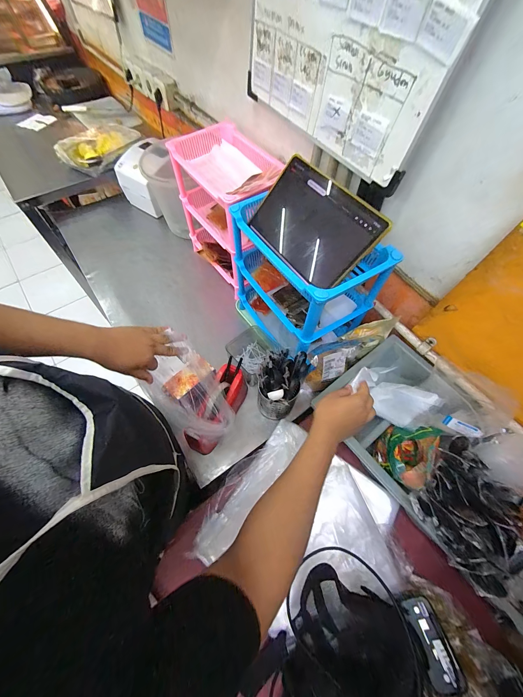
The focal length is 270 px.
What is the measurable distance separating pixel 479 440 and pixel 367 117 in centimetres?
63.3

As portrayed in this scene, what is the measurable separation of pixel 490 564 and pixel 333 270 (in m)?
0.52

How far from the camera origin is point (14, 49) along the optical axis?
1.34 meters

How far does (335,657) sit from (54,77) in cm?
231.3

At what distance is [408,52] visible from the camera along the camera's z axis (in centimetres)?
39.1

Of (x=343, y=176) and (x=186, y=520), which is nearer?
(x=186, y=520)

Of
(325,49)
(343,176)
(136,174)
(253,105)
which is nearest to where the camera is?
(325,49)

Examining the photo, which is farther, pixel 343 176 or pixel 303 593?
pixel 343 176

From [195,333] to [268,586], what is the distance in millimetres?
698

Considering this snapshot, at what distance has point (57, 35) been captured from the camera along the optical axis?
1.33 meters

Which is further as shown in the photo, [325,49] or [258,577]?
[325,49]

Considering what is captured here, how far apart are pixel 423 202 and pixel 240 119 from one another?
565mm

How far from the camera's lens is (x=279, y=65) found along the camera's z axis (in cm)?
55.8

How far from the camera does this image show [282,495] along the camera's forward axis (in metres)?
0.38

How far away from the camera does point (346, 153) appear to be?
0.54m

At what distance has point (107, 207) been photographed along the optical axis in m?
1.06

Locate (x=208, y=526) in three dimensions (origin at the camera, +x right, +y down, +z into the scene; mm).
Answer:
(-108, 354, 518)

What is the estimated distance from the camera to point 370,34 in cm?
41.7

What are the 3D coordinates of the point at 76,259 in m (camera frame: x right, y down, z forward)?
(-0.665, -0.317, 0.922)

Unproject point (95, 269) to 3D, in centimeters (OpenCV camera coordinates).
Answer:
(-57.8, -27.3, 89.5)

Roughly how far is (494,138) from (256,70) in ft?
1.72

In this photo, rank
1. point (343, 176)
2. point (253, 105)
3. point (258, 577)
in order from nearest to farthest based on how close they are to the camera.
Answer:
point (258, 577), point (343, 176), point (253, 105)

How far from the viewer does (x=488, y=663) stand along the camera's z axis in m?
0.42
